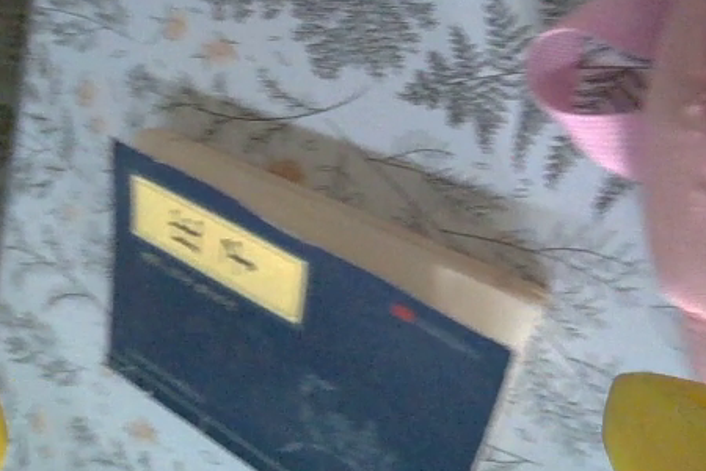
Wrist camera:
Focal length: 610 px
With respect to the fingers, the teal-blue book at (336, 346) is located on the right.
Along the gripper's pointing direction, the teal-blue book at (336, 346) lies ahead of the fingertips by 4 in.
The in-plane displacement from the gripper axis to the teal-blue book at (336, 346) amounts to 1 in right and 3 in down.
